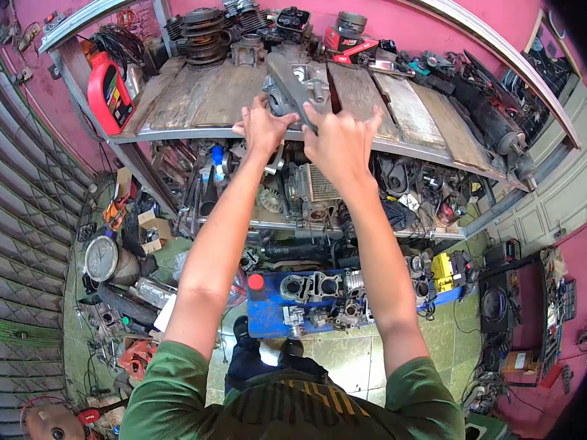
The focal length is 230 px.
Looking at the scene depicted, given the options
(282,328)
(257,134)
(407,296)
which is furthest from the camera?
(282,328)

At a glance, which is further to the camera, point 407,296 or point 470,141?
point 470,141

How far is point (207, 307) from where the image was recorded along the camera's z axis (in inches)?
10.94

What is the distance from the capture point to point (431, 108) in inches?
24.08

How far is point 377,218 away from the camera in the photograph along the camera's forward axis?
11.58 inches

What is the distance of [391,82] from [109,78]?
0.871 meters

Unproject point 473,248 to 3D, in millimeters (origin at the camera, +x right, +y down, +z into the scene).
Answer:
(1726, 263, 1628)

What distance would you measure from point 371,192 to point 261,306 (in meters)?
0.741

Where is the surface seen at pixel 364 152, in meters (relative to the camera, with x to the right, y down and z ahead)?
(0.097, -0.091, 0.288)

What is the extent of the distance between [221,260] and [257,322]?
0.636 m

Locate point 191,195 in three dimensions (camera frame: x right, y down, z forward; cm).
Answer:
(-48.1, -11.7, 99.5)

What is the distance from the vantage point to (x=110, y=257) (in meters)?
1.014

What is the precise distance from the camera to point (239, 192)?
353mm

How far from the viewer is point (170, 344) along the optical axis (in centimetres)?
21.6

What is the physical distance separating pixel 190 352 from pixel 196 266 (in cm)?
12.7

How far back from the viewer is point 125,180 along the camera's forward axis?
1406mm

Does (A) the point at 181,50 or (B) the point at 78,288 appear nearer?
(A) the point at 181,50

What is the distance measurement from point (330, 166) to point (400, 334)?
0.263 m

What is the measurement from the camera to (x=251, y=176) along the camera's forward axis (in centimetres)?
36.8

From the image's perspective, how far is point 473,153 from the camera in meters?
0.535

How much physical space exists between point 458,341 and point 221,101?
6.762ft

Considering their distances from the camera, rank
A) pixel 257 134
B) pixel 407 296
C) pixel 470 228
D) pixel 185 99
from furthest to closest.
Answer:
1. pixel 470 228
2. pixel 185 99
3. pixel 257 134
4. pixel 407 296

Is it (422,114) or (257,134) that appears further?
(422,114)
